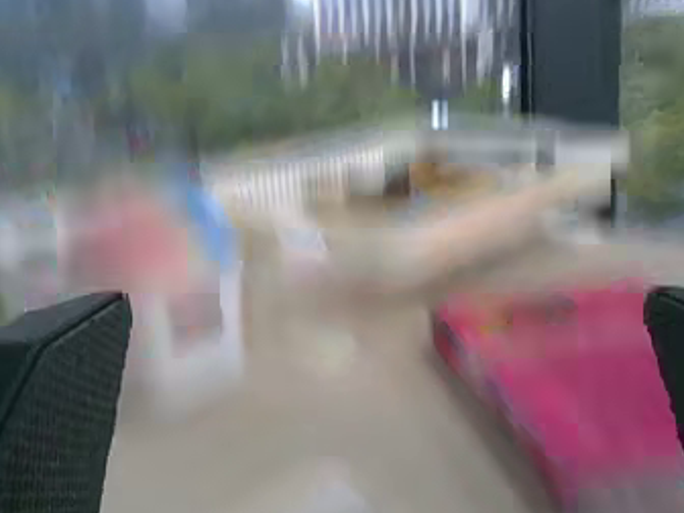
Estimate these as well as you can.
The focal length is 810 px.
I'm trying to tell which is farther from the camera, the point at <420, 157> or the point at <88, 345>. The point at <420, 157>, by depth.
the depth at the point at <155, 357> (inches)? Maybe 18.9 in.
Is the point at <534, 347> nearer to the camera than the point at <457, 507>, or the other way round? The point at <457, 507>, I think.
Tell me if the point at <607, 509> is beyond 18 in from the camera. (yes/no) No
How far away from the viewer does the point at <395, 408> sit (inches)? Around 16.8 in.
